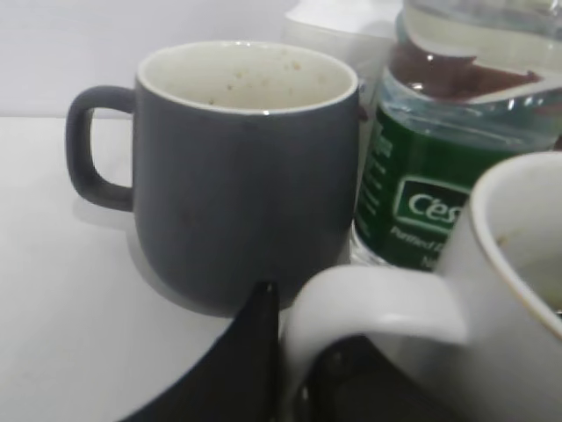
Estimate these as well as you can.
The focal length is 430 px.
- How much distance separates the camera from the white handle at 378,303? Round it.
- I'd say 8 cm.
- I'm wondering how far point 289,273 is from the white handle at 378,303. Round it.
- About 8 cm.
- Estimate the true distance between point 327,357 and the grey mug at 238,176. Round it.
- 6 cm
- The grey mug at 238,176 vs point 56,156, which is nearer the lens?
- I'd say the grey mug at 238,176.
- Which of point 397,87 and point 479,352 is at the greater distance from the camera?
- point 397,87
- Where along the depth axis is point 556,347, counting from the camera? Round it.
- It's 6 cm away.
